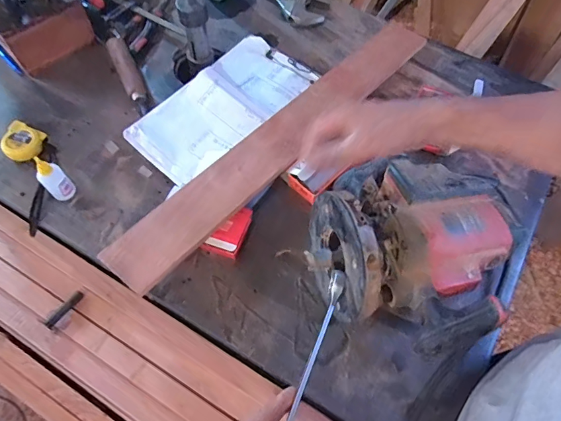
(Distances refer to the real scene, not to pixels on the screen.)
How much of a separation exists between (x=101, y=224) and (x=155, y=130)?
170 millimetres

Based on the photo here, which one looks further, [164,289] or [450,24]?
[450,24]

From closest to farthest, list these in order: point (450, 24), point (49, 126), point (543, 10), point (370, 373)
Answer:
1. point (370, 373)
2. point (49, 126)
3. point (543, 10)
4. point (450, 24)

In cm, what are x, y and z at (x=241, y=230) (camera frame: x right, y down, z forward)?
(-5.5, 2.8, 59.3)

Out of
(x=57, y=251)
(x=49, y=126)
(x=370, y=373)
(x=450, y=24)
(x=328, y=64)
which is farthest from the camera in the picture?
(x=450, y=24)

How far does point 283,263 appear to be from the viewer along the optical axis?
0.602m

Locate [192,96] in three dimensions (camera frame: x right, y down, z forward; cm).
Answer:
(-14.7, -18.9, 70.2)

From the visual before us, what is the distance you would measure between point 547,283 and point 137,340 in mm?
1375

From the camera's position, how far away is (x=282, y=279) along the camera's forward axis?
0.591 meters

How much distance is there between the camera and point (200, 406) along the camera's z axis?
53.9 centimetres

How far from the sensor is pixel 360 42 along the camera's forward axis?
0.809 metres

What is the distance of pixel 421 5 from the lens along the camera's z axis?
1600mm

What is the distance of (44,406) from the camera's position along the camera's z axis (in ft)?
2.517

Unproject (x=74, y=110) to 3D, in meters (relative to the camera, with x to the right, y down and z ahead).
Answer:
(-0.349, -0.170, 0.713)

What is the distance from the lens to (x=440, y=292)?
48.7 centimetres

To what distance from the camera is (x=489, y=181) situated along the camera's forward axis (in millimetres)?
577

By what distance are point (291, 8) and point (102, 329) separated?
653 mm

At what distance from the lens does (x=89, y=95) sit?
0.730 metres

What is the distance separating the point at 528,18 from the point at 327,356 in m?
1.372

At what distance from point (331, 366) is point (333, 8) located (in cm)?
66.2

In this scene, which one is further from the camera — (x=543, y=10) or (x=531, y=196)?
(x=543, y=10)

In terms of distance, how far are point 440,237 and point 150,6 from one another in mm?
690

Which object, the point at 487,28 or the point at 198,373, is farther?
the point at 487,28
